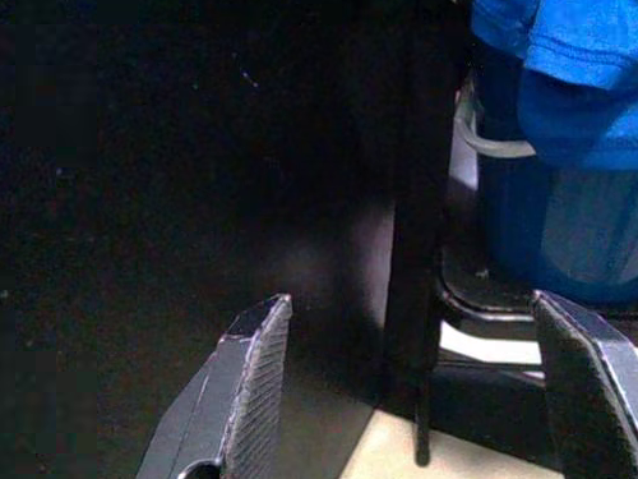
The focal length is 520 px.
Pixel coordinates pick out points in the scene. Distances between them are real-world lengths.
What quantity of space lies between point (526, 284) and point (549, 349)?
0.49m

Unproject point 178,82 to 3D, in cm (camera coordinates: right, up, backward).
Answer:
(-7.4, 8.3, -27.8)

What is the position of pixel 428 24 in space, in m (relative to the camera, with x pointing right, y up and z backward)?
(0.093, 0.182, -0.438)

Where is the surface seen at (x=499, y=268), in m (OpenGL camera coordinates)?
(0.206, -0.034, -0.578)

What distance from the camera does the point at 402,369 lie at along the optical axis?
79.8 cm

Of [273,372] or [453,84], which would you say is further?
[453,84]

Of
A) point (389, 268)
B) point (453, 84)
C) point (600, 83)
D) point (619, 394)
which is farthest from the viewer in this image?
point (389, 268)

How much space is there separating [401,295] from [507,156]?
11.52 inches

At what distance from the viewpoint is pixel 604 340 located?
0.273 feet

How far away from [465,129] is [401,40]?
0.11 m

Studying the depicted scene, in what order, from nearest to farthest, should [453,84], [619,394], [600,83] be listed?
[619,394] < [600,83] < [453,84]

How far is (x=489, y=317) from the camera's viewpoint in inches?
21.28

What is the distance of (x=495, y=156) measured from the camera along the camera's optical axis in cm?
45.8

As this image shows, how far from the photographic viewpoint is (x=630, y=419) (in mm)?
70

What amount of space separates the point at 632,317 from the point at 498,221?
0.545 ft

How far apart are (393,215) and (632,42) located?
39.5cm

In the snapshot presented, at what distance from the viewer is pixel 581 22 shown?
0.29m

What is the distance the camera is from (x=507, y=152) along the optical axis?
0.45 metres

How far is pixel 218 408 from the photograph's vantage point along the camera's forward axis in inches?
3.05

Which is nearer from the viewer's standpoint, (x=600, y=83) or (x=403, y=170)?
(x=600, y=83)

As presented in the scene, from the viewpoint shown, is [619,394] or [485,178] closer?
[619,394]

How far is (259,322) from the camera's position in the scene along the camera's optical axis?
9.7cm

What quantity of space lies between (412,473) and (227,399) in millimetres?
783
